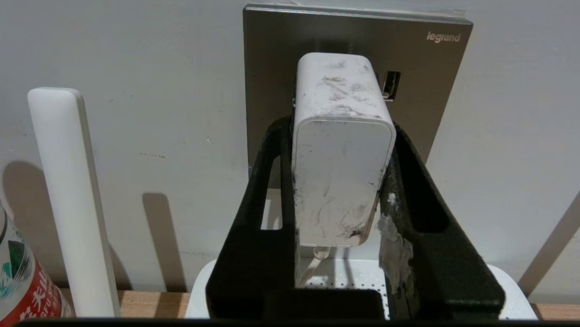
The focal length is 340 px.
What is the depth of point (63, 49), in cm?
14.9
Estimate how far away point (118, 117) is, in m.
0.168
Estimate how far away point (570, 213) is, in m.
0.213
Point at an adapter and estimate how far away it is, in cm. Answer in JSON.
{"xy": [341, 144], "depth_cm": 10.0}
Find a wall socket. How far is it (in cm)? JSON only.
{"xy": [282, 54], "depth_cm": 14.2}
